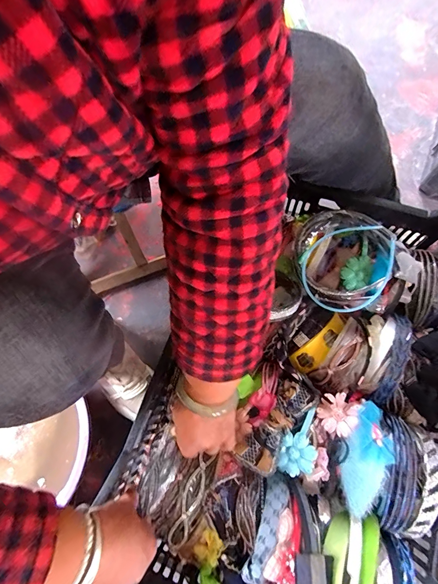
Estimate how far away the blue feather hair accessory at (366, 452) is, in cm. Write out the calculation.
Edge pixels: (369, 400), (358, 518)
True size: about 15.0 cm
Size in the image = sqrt((369 - 358)^2 + (518 - 400)^2) = 119 px
Focal length: about 310 px
Depth = focal length * true size / size in the image = 310 * 15.0 / 119 = 39.1 cm
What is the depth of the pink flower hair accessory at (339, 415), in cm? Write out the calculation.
Edge pixels: (339, 392), (339, 437)
True size: about 6.2 cm
Size in the image = 437 - 392 = 45 px
Depth = focal length * true size / size in the image = 310 * 6.2 / 45 = 42.7 cm
